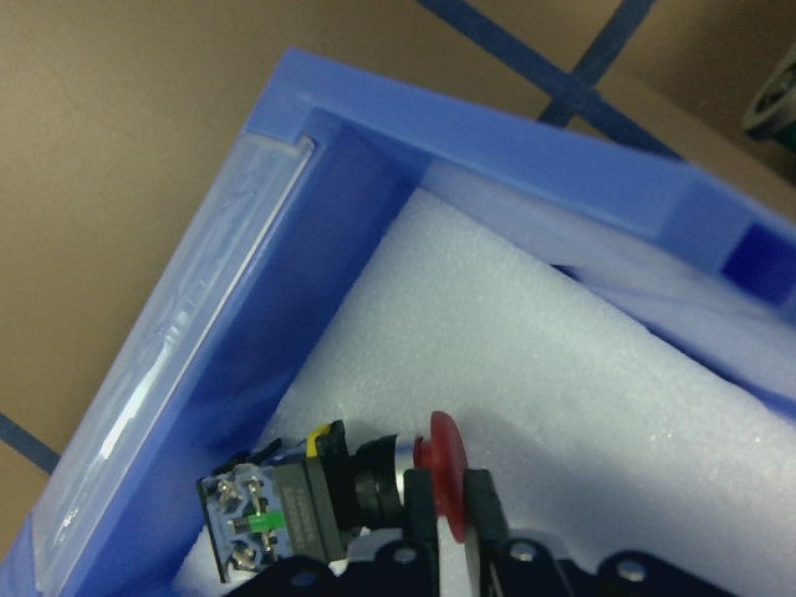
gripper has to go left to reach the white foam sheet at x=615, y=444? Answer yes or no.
No.
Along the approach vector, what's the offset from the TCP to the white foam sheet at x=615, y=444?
3.2 centimetres.
